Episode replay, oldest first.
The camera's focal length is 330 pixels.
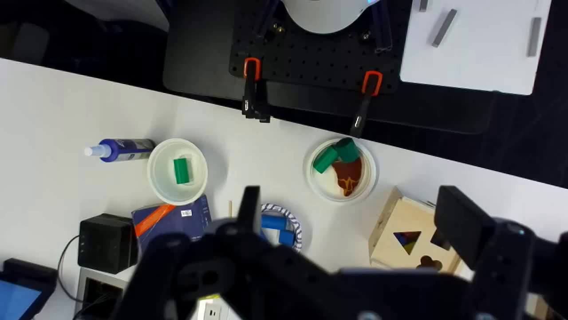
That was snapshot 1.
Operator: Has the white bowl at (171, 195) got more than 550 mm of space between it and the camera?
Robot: yes
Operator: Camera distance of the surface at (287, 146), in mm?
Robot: 758 mm
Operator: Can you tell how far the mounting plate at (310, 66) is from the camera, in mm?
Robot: 664 mm
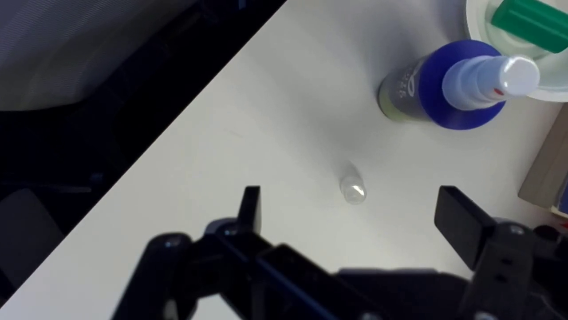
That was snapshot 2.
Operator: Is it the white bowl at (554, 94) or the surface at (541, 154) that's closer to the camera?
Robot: the white bowl at (554, 94)
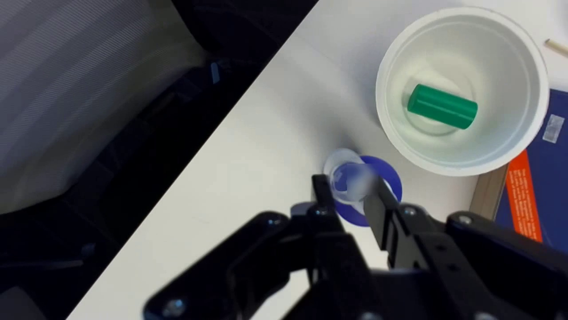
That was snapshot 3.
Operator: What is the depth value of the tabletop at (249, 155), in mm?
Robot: 377 mm
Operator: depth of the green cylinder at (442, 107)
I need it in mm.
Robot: 333 mm
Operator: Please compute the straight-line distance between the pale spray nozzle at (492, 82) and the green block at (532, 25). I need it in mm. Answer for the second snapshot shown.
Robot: 198 mm
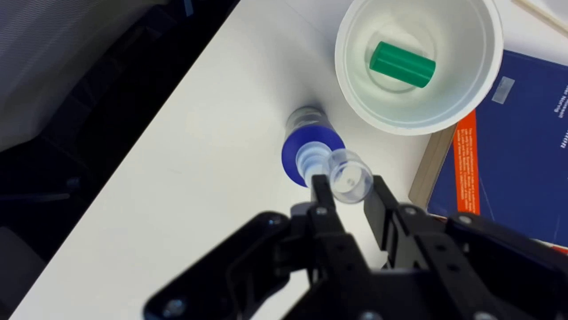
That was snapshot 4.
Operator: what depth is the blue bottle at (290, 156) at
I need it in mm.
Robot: 260 mm
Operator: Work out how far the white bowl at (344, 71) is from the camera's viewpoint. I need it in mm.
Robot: 318 mm
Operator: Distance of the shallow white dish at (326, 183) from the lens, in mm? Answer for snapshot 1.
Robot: 742 mm
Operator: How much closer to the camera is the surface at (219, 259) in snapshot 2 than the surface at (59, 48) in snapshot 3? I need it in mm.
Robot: 266 mm
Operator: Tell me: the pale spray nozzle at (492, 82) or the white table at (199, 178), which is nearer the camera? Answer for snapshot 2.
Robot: the pale spray nozzle
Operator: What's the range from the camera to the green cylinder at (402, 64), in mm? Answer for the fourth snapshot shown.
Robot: 338 mm
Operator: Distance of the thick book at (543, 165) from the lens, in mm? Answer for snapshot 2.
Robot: 311 mm
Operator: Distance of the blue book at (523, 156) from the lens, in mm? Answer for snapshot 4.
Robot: 347 mm
